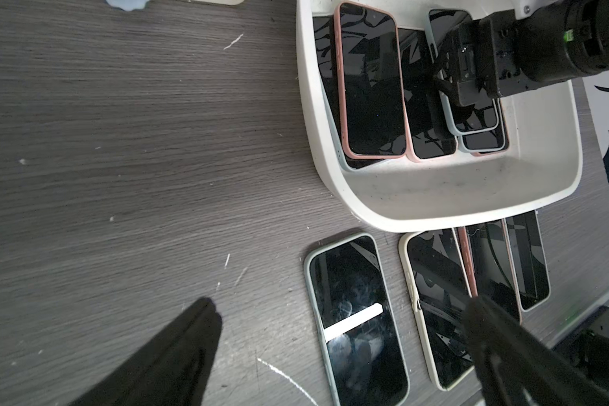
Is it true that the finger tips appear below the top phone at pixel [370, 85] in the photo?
yes
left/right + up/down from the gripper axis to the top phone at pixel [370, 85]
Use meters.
right by 0.035 m / up by 0.035 m
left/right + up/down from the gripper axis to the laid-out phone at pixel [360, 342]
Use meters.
right by 0.021 m / down by 0.153 m
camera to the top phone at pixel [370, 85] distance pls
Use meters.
roughly 0.265 m
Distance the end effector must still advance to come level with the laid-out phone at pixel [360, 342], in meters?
roughly 0.082 m
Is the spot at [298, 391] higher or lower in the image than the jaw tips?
lower
